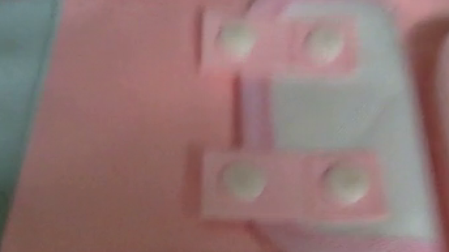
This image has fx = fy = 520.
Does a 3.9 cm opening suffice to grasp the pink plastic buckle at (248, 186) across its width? Yes
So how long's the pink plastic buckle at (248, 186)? 6.1 cm
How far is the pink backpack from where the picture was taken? 18.6 cm
